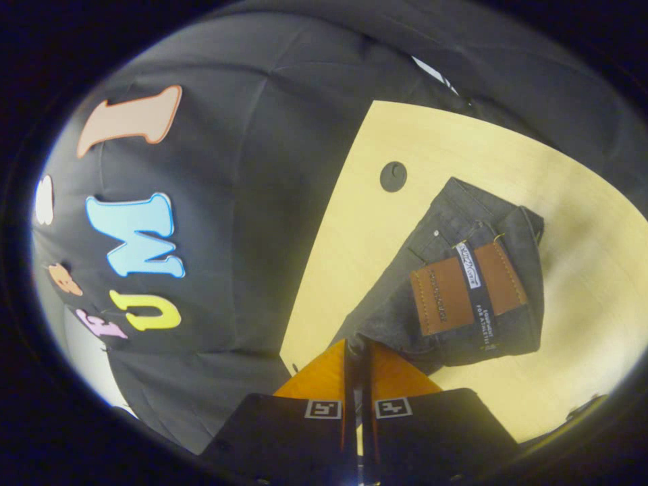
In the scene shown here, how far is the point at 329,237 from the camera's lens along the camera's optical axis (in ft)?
1.72

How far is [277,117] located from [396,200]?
1.333ft

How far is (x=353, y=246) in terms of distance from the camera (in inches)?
17.43

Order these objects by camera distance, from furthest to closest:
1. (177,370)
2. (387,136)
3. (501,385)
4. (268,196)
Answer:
(177,370) → (268,196) → (387,136) → (501,385)

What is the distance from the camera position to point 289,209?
0.66m

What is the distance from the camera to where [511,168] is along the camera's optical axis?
17.7cm

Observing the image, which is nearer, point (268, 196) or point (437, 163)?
point (437, 163)

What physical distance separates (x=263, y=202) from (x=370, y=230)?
1.174 ft

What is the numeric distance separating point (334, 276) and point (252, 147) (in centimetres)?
42.8

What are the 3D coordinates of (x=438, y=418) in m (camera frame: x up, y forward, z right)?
(-0.064, 0.042, 0.035)

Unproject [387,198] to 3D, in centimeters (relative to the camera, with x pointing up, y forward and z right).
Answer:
(8.6, 35.7, 10.5)

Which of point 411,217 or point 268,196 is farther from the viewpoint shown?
point 268,196

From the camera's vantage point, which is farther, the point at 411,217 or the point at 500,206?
the point at 411,217

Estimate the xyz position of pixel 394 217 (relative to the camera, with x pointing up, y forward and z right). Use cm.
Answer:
(5.0, 34.4, 11.2)

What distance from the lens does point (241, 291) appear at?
0.79 meters

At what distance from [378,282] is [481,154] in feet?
0.95

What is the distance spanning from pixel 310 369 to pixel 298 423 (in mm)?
47

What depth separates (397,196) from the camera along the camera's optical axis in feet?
1.10

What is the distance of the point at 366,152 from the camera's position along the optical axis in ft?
1.31

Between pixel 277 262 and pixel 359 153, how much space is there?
505 mm

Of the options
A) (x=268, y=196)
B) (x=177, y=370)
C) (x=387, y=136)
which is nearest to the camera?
(x=387, y=136)

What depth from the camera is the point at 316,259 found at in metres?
0.60

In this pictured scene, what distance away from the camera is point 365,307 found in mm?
405
